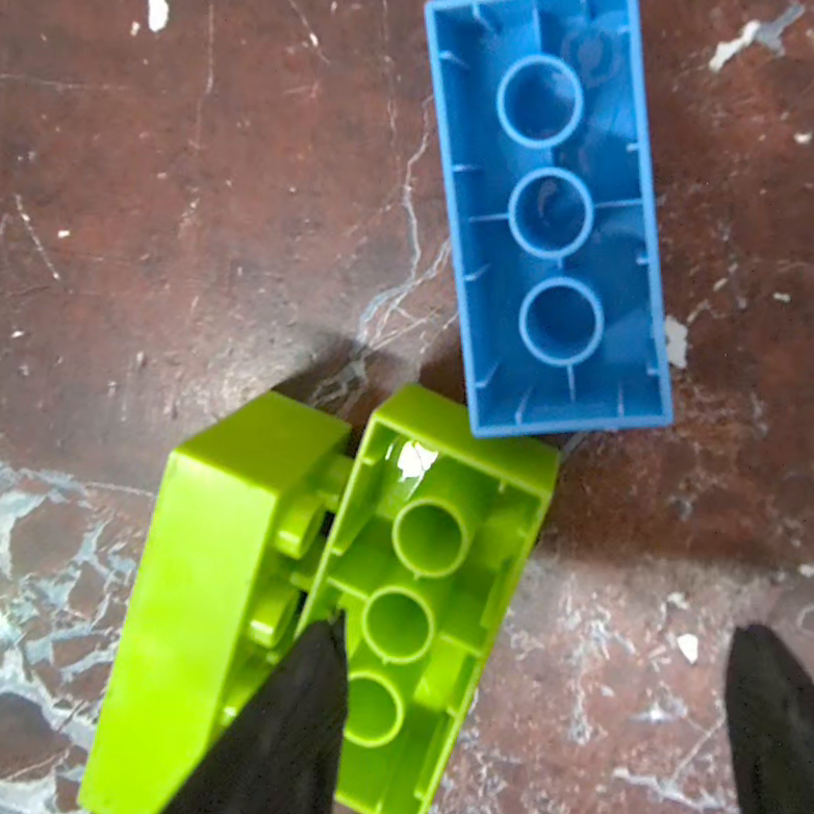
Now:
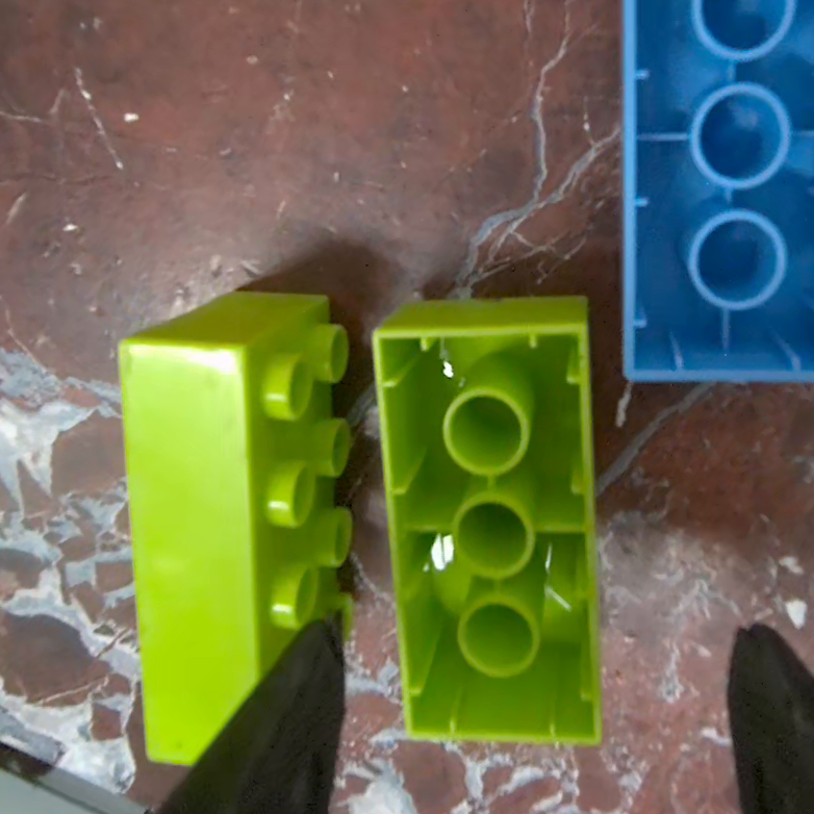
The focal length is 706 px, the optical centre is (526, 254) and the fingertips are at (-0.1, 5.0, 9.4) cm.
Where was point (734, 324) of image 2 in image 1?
[577, 378]
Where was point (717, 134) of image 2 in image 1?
[551, 211]
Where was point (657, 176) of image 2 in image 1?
[497, 251]
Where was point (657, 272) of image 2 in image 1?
[498, 336]
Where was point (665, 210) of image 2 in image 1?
[504, 281]
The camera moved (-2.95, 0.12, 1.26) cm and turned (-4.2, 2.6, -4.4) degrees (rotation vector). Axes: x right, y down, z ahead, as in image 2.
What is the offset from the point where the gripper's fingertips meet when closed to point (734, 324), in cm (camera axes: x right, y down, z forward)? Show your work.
Match in image 1: (577, 378)
Lens distortion: small
Corrected for the turn = (577, 378) rotated by (4.2, -2.6, 4.4) degrees = (537, 327)
Parallax in x = 537 - 734 = -197 px
Pixels from centre = 537 - 526 = 11 px
Depth = (focal length * move right - pixels from centre * move ahead) / parallax = (706 * (-2.95) - 11 * 1.26) / (-197) = (-2082.7 - 13.86) / (-197) = -2096.56 / (-197) = 10.6 cm
Right of the camera = (x - centre x) * depth / focal length = (734 - 526) * 10.6 / 706 = 3.1 cm
Down from the camera = (y - centre y) * depth / focal length = (324 - 254) * 10.6 / 706 = 1.1 cm
Offset = (right, down, depth) - fingertips = (3.1, 1.1, 10.6) - (-0.1, 5.0, 9.4) = (3.2, -3.9, 1.2) cm
Between the fingers? no
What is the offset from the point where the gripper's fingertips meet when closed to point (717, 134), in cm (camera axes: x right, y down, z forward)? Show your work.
Match in image 1: (551, 211)
Lens distortion: small
Corrected for the turn = (551, 211) rotated by (4.2, -2.6, 4.4) degrees = (524, 160)
Parallax in x = 524 - 717 = -193 px
Pixels from centre = 524 - 526 = -2 px
Depth = (focal length * move right - pixels from centre * move ahead) / parallax = (706 * (-2.95) - (-2) * 1.26) / (-193) = (-2082.7 - (-2.52)) / (-193) = -2080.18 / (-193) = 10.8 cm
Right of the camera = (x - centre x) * depth / focal length = (717 - 526) * 10.8 / 706 = 2.9 cm
Down from the camera = (y - centre y) * depth / focal length = (134 - 254) * 10.8 / 706 = -1.8 cm
Offset = (right, down, depth) - fingertips = (2.9, -1.8, 10.8) - (-0.1, 5.0, 9.4) = (3.0, -6.8, 1.4) cm
Between the fingers? no
